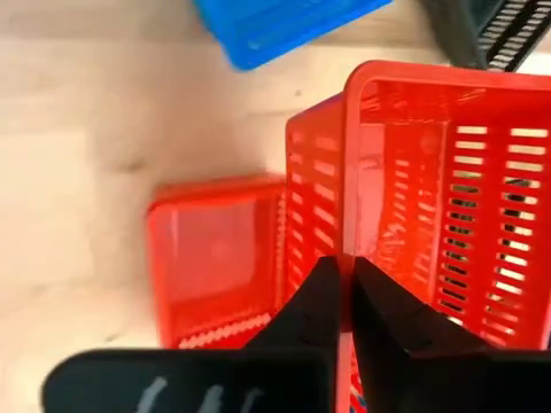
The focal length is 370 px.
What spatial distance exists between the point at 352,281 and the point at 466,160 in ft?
0.402

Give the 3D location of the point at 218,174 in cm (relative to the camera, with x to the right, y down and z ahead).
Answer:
(-3.9, -2.2, 26.8)

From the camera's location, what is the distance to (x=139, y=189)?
0.246 m

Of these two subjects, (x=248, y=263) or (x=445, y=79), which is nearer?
(x=445, y=79)

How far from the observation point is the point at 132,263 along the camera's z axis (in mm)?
263

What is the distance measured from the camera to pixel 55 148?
0.216 m

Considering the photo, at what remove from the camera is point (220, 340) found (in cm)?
29.2

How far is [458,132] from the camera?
0.581ft

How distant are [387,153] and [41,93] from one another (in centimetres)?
18.2

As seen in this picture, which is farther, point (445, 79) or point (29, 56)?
point (29, 56)

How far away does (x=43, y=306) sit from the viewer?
246 millimetres

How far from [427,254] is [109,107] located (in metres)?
0.194

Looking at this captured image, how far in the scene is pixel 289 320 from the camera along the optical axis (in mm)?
67

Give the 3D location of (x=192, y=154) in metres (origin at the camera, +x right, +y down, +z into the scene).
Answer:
(-0.054, -0.035, 0.253)

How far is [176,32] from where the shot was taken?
0.220 metres

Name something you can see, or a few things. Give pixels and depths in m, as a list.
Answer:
- red basket (217, 258): 0.280 m

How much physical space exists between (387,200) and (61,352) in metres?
0.241
